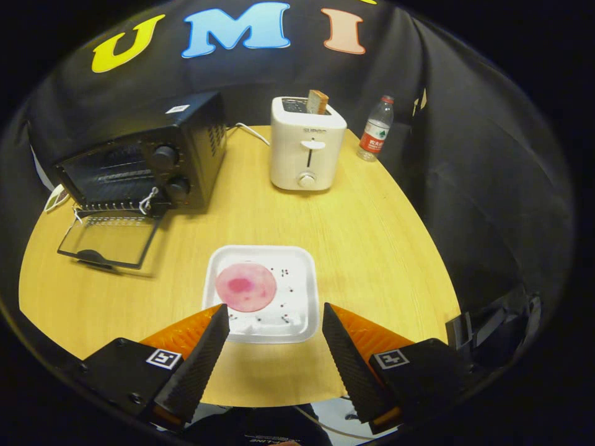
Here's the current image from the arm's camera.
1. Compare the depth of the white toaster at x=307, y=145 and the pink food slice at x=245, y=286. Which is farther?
The white toaster is more distant.
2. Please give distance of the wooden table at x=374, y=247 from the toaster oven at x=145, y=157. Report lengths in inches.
Around 16.1 inches.
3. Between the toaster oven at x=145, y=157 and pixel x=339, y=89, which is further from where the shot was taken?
It's pixel x=339, y=89.
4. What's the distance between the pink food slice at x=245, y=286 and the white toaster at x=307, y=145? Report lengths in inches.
That's roughly 10.4 inches.
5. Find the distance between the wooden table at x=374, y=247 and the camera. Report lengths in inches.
Somewhere near 12.8 inches.
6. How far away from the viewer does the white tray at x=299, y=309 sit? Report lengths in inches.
Its depth is about 9.4 inches.
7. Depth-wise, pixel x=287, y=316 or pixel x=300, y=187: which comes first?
Looks like pixel x=287, y=316.
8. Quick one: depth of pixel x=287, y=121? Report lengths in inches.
That's 11.0 inches.
